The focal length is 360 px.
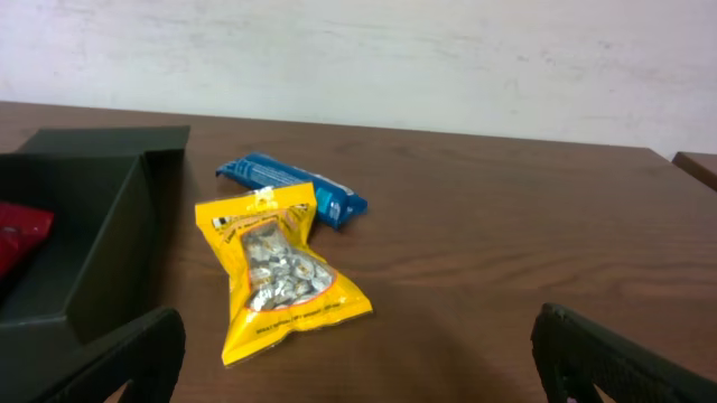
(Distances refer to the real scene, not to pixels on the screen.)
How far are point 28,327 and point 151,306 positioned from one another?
11.0cm

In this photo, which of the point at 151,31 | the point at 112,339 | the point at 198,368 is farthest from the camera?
the point at 151,31

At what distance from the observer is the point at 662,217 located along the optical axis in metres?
0.455

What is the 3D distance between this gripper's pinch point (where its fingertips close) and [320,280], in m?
0.193

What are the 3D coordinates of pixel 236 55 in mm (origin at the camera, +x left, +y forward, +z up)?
(182, 556, 222)

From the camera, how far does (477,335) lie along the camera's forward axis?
28.9cm

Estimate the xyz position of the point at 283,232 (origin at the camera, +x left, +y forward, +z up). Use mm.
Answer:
(62, 316, -28)

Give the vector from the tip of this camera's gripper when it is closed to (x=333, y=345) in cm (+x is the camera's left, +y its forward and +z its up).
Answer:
(1.6, 17.7, -7.4)

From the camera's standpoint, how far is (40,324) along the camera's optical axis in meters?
0.181

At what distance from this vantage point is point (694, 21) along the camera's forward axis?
520 mm

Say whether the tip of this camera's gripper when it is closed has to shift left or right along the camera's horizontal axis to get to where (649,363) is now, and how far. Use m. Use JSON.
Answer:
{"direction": "right", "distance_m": 0.053}

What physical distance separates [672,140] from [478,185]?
16.36 inches

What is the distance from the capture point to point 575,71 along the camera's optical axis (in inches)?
22.02

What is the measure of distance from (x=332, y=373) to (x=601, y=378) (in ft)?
0.705

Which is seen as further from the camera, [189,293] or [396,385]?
[189,293]

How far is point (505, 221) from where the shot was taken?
16.57 inches

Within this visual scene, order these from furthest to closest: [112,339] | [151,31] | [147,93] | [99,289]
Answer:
[147,93] → [151,31] → [99,289] → [112,339]

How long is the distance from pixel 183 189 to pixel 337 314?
257 millimetres

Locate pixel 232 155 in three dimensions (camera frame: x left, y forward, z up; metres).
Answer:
(0.168, 0.499, 0.062)

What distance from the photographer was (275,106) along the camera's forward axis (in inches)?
23.61

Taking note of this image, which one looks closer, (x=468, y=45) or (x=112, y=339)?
(x=112, y=339)

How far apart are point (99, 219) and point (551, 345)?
1.291ft

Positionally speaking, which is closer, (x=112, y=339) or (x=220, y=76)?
(x=112, y=339)

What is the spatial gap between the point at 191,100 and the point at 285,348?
1.574ft

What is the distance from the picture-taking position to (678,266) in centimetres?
37.7

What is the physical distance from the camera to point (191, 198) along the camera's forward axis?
40.9cm

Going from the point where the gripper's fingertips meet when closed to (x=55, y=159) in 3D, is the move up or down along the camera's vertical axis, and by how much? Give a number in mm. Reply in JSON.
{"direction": "up", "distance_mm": 69}
